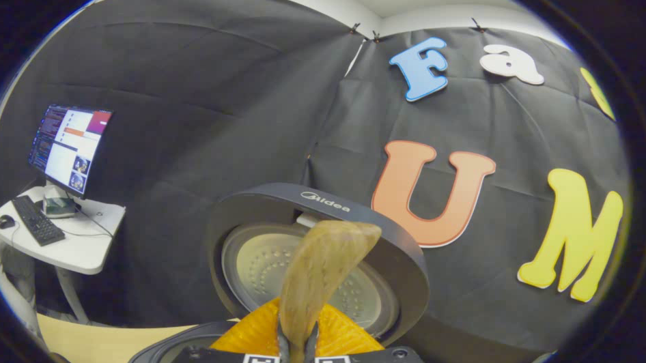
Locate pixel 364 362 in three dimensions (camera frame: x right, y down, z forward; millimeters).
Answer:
(19, 73, 55)

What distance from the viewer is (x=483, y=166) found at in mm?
484

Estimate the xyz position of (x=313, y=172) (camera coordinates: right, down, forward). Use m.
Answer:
(-0.038, -0.044, 0.900)

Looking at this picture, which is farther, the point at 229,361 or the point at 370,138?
the point at 370,138

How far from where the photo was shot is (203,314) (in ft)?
2.301

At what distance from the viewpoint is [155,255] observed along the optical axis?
674 mm

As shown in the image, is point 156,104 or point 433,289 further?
point 156,104

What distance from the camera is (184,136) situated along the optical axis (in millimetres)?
789

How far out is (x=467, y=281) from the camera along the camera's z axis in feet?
1.296

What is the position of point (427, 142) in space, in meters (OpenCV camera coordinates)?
(0.321, -0.146, 0.632)

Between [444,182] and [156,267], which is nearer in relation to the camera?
[444,182]

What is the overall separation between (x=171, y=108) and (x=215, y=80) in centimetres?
24.5

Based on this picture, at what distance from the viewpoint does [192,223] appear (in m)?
0.726

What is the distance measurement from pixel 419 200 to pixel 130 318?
51.61 inches

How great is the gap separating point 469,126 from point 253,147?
75.7cm

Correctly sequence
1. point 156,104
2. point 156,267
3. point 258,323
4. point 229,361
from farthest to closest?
point 156,104 > point 156,267 > point 258,323 > point 229,361

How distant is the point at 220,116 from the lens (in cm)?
81.8

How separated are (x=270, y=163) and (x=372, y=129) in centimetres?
41.1

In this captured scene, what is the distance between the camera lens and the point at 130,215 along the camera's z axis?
694 mm

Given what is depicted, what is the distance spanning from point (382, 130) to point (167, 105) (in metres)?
0.943

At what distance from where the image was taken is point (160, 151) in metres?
0.768

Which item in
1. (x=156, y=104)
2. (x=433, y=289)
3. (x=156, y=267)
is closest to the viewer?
(x=433, y=289)

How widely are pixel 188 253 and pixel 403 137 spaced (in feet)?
3.004
